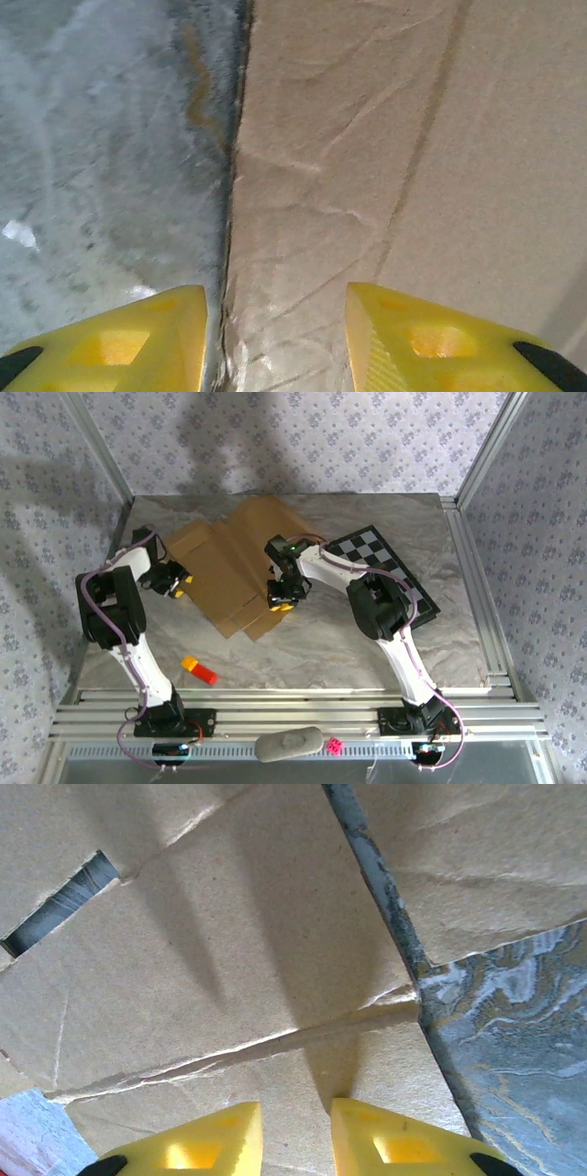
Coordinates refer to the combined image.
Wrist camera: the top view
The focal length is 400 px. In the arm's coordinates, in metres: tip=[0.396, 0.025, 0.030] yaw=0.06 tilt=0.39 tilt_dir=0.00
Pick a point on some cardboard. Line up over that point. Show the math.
Cardboard: at (374, 94)
Where the gripper would land: (253, 267)
Gap right in the image ≈ 0.031 m
Gap up in the image ≈ 0.043 m
Image right, in the arm's axes = (cos(yaw), sin(yaw)) = (cos(0.06), sin(0.06)) = (0.998, 0.060)
Image up, in the arm's axes = (-sin(yaw), cos(yaw)) = (-0.060, 0.998)
Move = gap right * image right + gap up * image up = 0.031 * (0.998, 0.060) + 0.043 * (-0.060, 0.998) = (0.028, 0.045) m
New position = tip + move = (0.396, 0.025) + (0.028, 0.045) = (0.424, 0.070) m
Distance to move = sqrt(0.028^2 + 0.045^2) = 0.053 m
Lined up before moving (within 0.02 m)? 0.053 >= 0.02, so no
